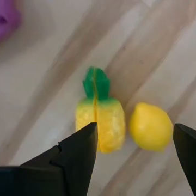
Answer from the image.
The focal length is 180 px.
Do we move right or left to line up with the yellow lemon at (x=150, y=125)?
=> right
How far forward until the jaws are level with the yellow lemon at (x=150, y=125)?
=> approximately 3.3 in
